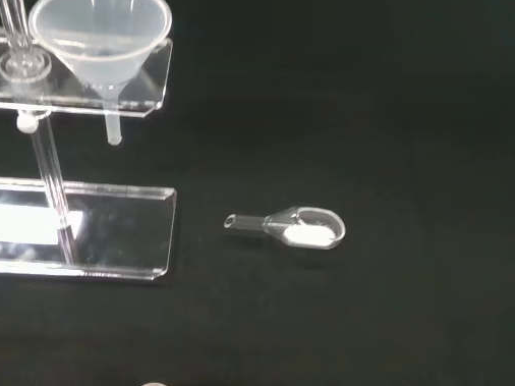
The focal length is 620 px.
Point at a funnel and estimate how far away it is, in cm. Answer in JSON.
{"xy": [100, 33], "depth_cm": 42.1}
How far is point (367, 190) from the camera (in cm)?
60.0
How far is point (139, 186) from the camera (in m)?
0.59
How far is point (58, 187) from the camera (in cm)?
51.8
